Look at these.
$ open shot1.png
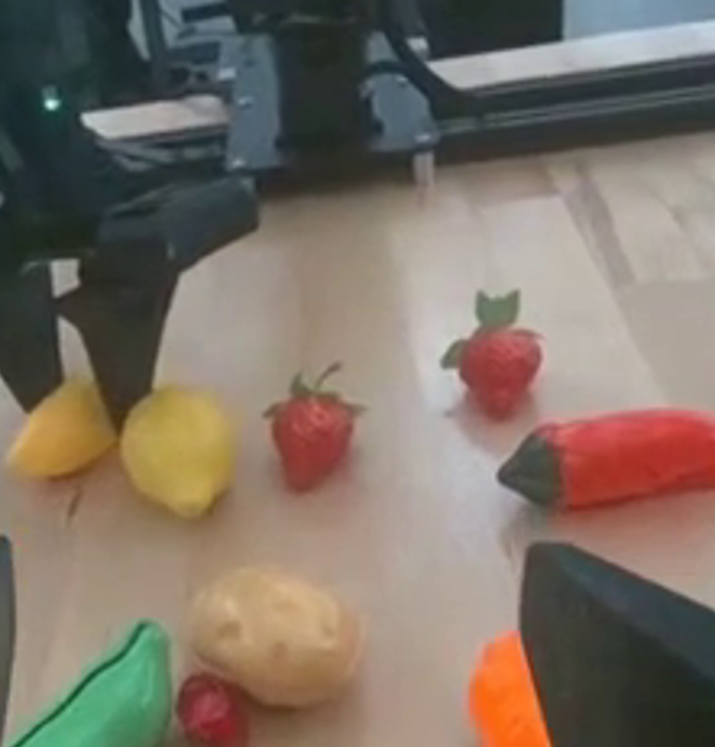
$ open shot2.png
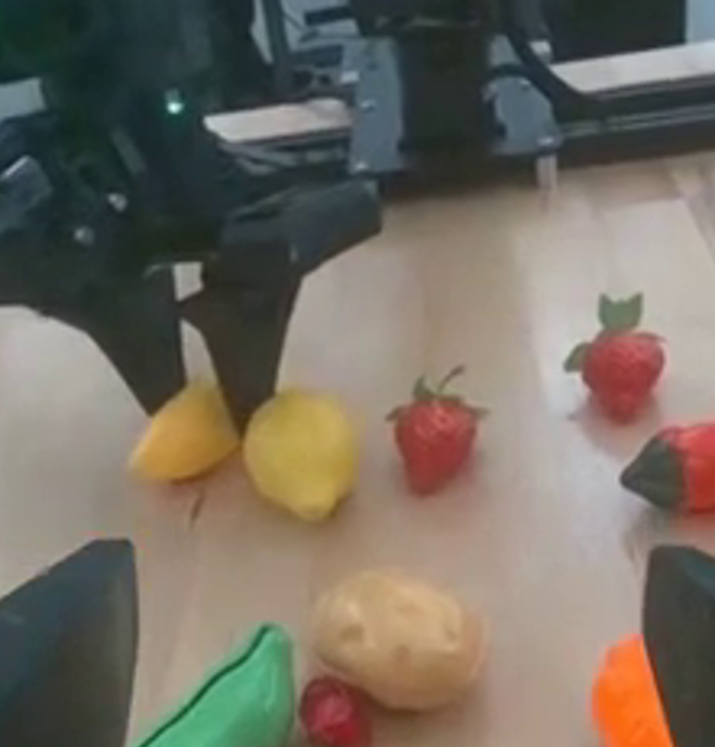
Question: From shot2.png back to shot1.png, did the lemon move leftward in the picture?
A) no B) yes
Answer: B

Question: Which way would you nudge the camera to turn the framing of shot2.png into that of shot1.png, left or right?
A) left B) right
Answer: B

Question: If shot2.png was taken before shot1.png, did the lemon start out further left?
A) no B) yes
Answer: A

